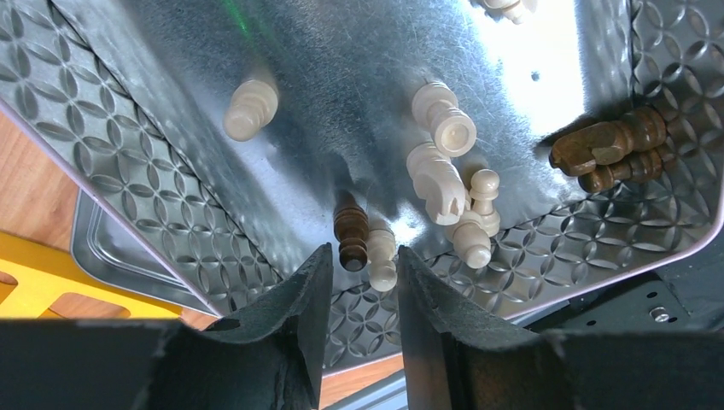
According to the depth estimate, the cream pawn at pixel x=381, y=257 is 16 centimetres from the camera.
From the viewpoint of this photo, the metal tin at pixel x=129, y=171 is 12 centimetres away.
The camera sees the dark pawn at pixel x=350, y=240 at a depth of 15 centimetres.
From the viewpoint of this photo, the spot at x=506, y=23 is 13 centimetres away.
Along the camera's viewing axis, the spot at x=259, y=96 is 13 centimetres out.
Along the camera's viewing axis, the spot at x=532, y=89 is 14 centimetres out.
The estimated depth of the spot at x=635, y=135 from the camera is 13 centimetres.
